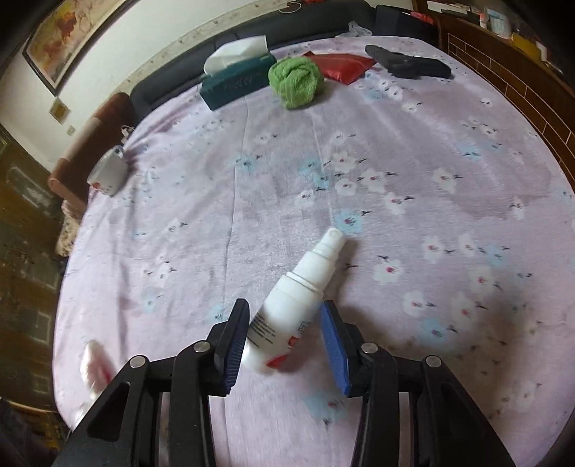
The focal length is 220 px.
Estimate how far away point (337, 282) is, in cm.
14.2
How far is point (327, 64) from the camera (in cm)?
26.0
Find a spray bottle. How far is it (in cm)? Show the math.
Position in the image: (294, 297)
Edge pixels: (274, 286), (316, 315)
Apparent size = sqrt((316 - 274)^2 + (315 - 286)^2) = 51 px
True size ≈ 2.8 cm
Depth = focal length * true size / apparent size = 220 * 2.8 / 51 = 12.1 cm
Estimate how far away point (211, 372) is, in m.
0.065
